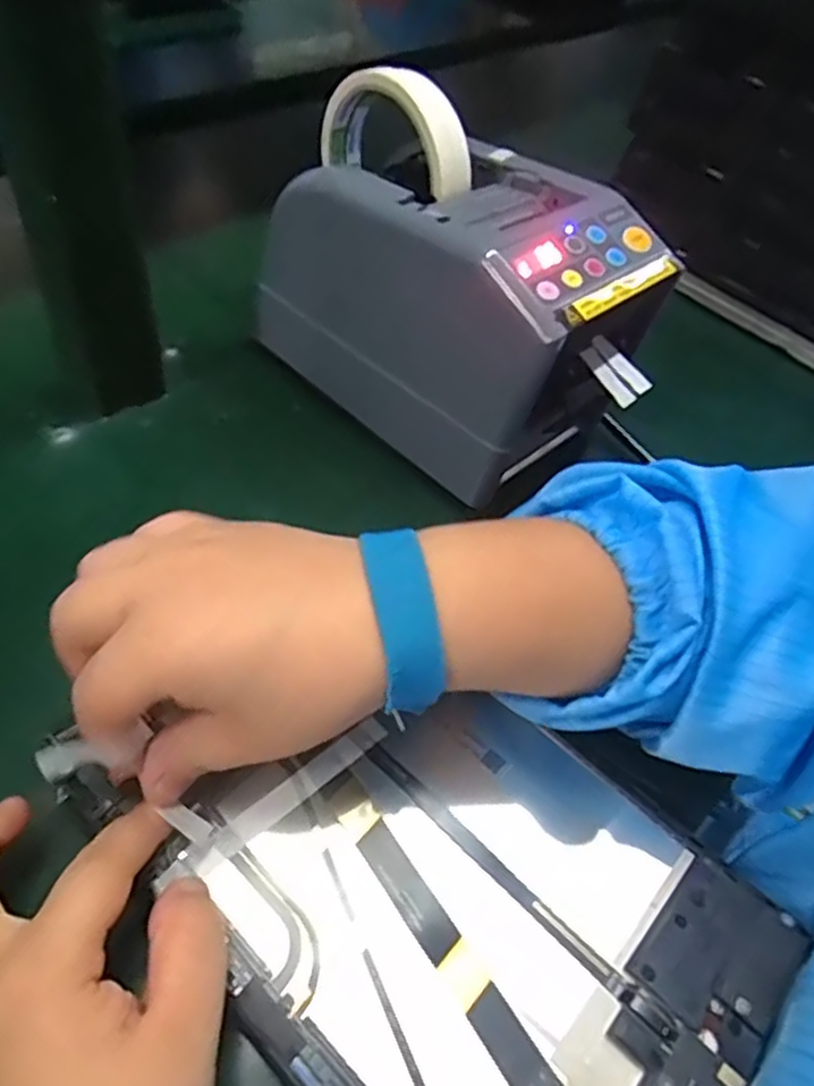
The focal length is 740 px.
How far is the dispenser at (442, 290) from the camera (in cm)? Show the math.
Edge pixels: (319, 128), (651, 387)
Physical span ≈ 21.8 cm
Span in the image = √((651 − 319)² + (387 − 128)²) = 421 px
Depth = focal length × physical span / span in the image = 740 × 21.8 / 421 = 38.3 cm
